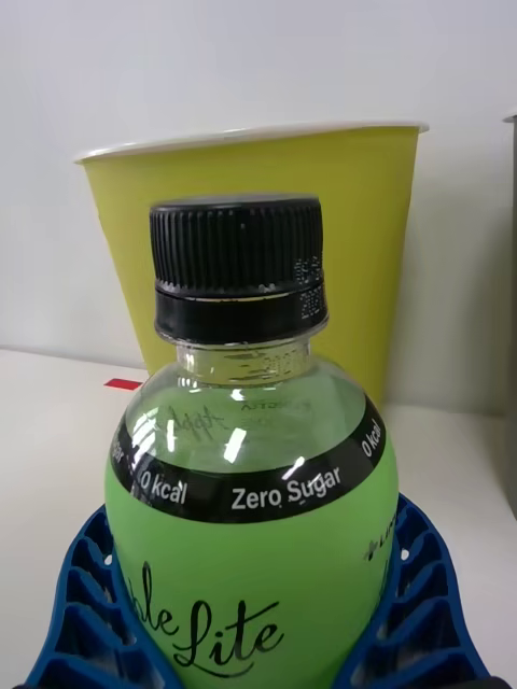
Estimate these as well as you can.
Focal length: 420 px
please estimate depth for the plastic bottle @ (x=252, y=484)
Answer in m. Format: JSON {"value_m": 0.079}
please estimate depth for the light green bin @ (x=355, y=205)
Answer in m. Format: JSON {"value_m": 0.196}
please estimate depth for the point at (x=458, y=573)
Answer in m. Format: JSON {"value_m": 0.230}
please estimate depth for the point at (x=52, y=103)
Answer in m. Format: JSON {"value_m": 0.408}
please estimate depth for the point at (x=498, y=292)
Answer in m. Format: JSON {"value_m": 0.325}
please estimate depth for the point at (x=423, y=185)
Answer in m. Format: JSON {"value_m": 0.315}
